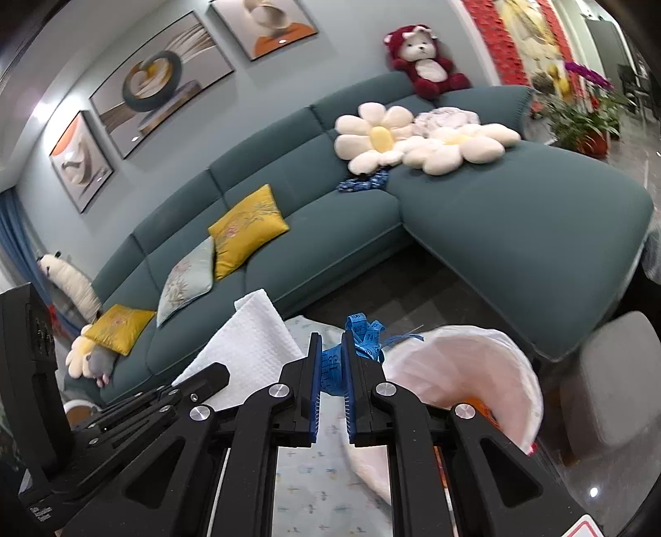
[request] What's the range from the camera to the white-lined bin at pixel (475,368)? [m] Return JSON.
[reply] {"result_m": 0.351}
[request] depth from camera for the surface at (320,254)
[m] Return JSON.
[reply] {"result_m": 0.942}
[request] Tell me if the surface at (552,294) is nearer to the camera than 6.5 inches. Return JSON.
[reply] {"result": false}
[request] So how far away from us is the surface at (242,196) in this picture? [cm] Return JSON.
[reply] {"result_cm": 134.9}
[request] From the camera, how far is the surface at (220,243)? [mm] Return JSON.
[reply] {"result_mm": 1198}
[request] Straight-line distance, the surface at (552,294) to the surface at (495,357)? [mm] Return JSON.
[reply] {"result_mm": 217}
